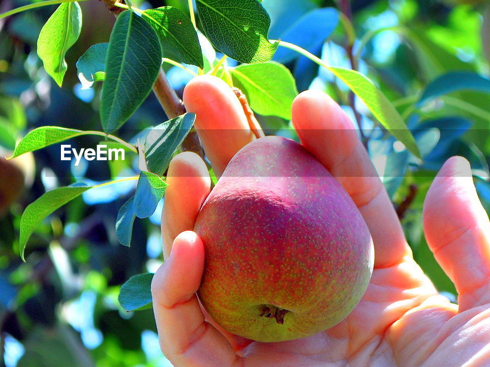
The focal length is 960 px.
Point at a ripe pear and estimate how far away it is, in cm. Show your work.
Position in the image: (282, 244)
Endpoints: (270, 136), (290, 339)
Apparent size = √((290 - 270)² + (339 - 136)²) = 204 px
Actual size ≈ 7.6 cm
Distance = focal length × actual size / apparent size = 960 × 7.6 / 204 = 35.8 cm
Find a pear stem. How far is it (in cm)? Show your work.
Position in the image: (248, 114)
Endpoints: (234, 87), (261, 137)
Apparent size = √((261 - 234)² + (137 - 87)²) = 57 px
Actual size ≈ 2.5 cm
Distance = focal length × actual size / apparent size = 960 × 2.5 / 57 = 42.1 cm
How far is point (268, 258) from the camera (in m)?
0.347
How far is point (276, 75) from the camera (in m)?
0.418
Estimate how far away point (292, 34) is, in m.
0.490
